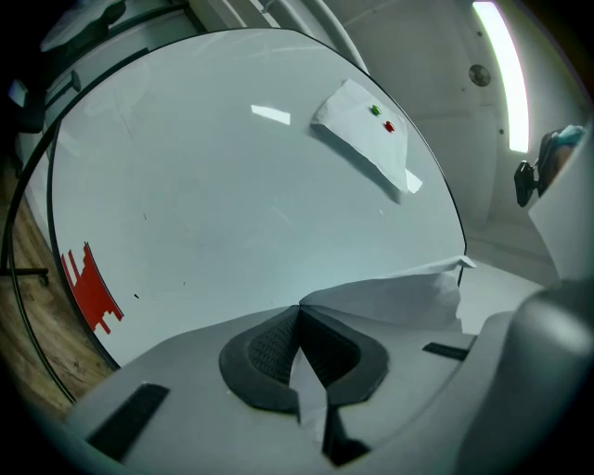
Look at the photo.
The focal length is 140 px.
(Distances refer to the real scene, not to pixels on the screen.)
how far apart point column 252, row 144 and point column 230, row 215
about 90 mm

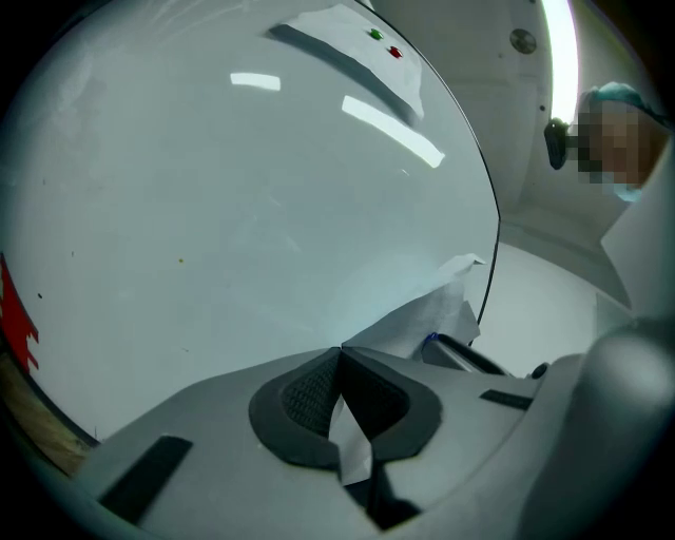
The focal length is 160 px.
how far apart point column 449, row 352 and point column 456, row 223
about 181 mm

